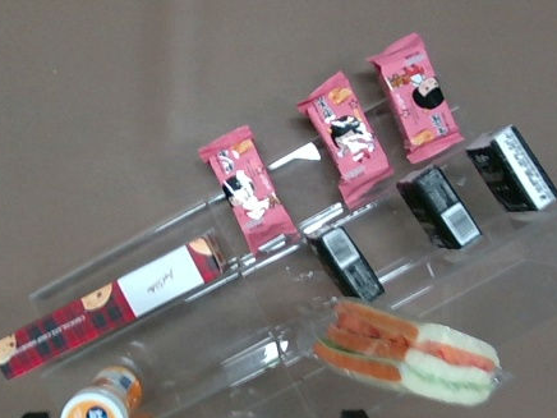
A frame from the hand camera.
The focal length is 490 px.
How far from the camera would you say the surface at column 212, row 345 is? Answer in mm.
559 millimetres
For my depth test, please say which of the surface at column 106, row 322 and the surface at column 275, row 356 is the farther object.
the surface at column 275, row 356
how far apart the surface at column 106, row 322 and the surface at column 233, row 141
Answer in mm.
219 millimetres
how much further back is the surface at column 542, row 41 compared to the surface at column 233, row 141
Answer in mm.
84 millimetres
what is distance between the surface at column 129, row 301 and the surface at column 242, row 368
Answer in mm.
177 millimetres
